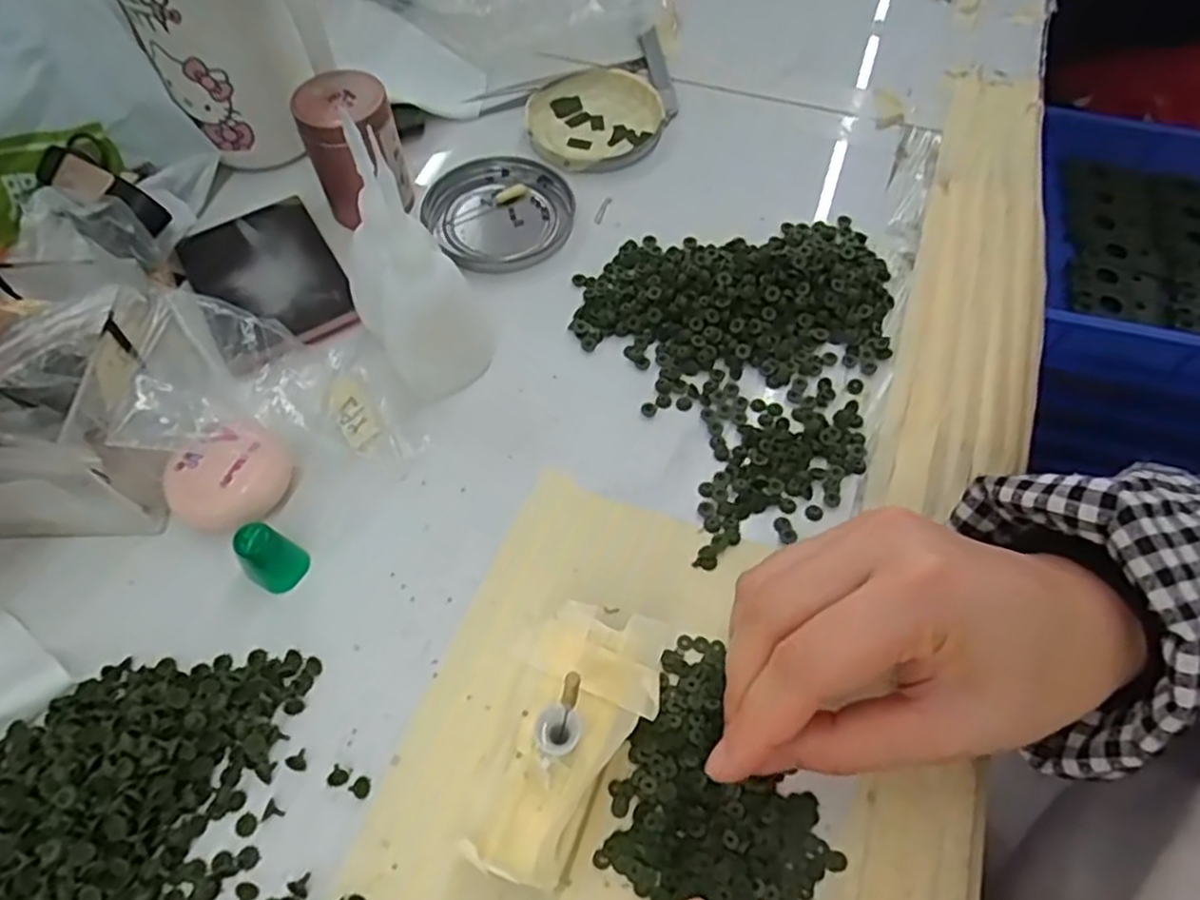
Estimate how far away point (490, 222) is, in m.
0.402
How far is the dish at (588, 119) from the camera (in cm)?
44.2
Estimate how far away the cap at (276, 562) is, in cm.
29.1
